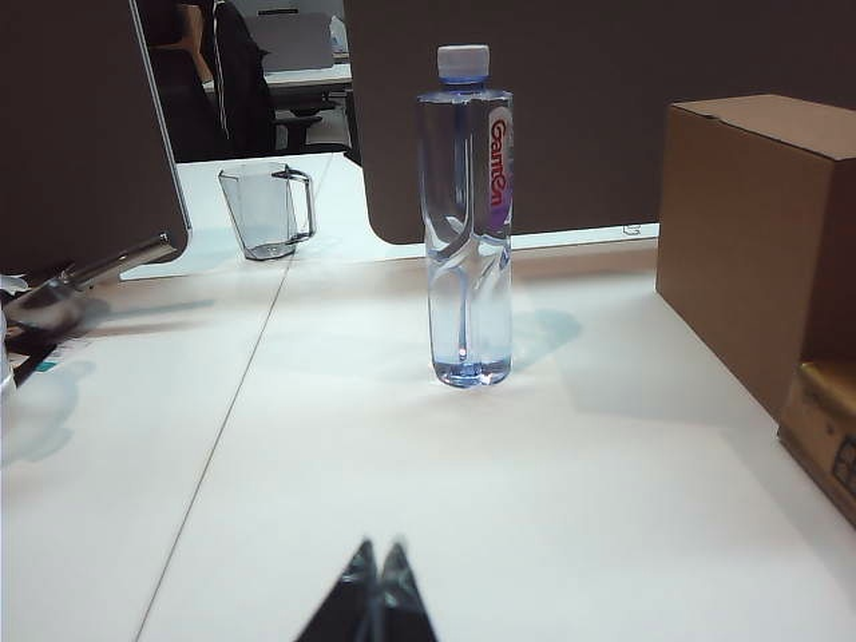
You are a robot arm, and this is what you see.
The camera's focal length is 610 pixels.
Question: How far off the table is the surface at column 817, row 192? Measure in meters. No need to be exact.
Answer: 0.15 m

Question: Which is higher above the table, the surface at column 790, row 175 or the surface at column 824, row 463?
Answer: the surface at column 790, row 175

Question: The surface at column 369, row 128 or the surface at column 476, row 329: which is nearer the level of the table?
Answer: the surface at column 476, row 329

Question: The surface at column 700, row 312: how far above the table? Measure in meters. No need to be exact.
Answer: 0.02 m

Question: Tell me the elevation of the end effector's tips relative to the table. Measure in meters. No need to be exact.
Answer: 0.17 m

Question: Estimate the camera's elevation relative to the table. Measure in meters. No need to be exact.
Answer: 0.25 m

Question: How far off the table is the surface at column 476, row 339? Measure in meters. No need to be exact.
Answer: 0.04 m

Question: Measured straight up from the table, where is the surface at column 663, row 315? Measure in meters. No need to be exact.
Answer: 0.00 m

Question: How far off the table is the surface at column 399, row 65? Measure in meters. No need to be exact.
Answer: 0.21 m

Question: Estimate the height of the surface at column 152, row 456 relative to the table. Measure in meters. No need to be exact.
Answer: 0.00 m

